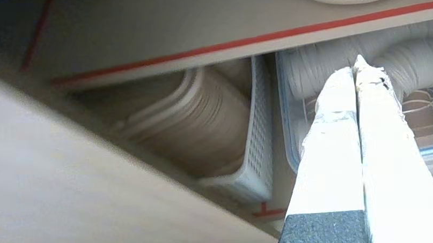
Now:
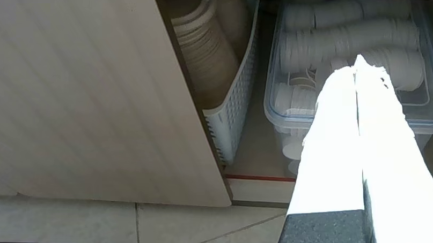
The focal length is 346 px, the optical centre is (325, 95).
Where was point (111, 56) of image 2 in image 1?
[102, 196]
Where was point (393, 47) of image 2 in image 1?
[414, 44]
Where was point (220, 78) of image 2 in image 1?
[233, 132]
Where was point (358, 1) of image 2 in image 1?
out of view
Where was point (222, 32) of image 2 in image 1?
[220, 83]
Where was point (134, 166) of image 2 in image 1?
out of view
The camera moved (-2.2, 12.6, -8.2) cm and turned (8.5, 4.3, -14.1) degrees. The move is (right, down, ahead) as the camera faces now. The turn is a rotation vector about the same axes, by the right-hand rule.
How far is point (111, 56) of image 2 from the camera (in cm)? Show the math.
Match in image 1: (102, 196)
Lens distortion: small
With the camera's turn undone = (102, 196) rotated by (-8.5, -4.3, 14.1) degrees = (25, 193)
Parallax in y = 193 - 56 = 137 px
Pixels from centre = 193 - 95 = 98 px
Depth = (focal length × move down - pixels from centre × move ahead) / parallax = (346 × 12.6 - 98 × (-8.2)) / 137 = (4359.6 - (-803.6)) / 137 = 5163.2 / 137 = 37.7 cm
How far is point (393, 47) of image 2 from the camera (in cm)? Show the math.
Match in image 1: (414, 44)
Lens distortion: small
With the camera's turn undone = (414, 44) rotated by (-8.5, -4.3, 14.1) degrees = (390, 115)
Parallax in y = 115 - 47 = 68 px
Pixels from centre = 115 - 95 = 20 px
Depth = (focal length × move down - pixels from centre × move ahead) / parallax = (346 × 12.6 - 20 × (-8.2)) / 68 = (4359.6 - (-164)) / 68 = 4523.6 / 68 = 66.5 cm
